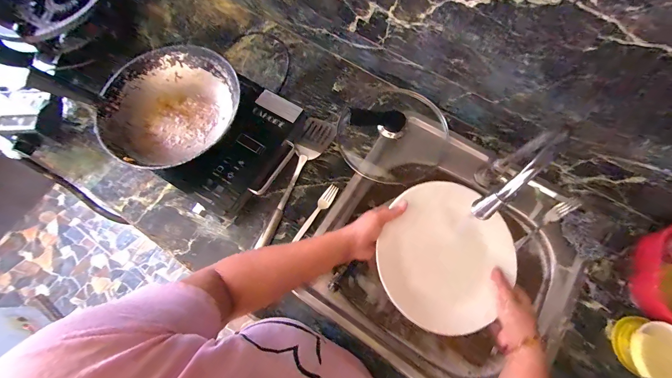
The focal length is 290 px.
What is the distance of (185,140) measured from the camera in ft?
1.919

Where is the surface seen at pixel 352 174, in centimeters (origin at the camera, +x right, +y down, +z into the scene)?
(3.6, -3.2, 63.3)

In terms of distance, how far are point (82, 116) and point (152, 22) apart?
315 millimetres

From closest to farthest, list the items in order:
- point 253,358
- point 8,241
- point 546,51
1. point 253,358
2. point 546,51
3. point 8,241

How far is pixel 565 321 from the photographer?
1.733ft

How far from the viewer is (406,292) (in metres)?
0.530

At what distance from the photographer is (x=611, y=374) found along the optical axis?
51.4cm

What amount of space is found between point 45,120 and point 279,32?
0.561 m

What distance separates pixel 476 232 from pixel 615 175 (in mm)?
300

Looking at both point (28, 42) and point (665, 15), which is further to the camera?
point (28, 42)

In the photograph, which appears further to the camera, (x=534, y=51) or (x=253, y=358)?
(x=534, y=51)

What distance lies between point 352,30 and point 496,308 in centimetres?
61.6

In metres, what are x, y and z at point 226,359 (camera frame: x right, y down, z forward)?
(-0.091, 0.143, 0.243)

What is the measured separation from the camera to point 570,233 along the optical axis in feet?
1.870

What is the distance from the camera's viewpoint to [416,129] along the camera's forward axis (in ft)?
2.295

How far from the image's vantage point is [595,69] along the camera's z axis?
43.0 cm

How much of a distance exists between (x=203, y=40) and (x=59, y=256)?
135.9cm

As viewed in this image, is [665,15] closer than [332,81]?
Yes

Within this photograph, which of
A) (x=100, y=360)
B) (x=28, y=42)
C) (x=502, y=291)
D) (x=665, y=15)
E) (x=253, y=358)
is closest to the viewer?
(x=100, y=360)

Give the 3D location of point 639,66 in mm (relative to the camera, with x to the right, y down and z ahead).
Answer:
(413, -167, 396)

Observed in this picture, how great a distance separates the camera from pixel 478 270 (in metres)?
0.512

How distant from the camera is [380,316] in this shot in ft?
1.836

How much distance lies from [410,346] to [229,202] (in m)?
0.455
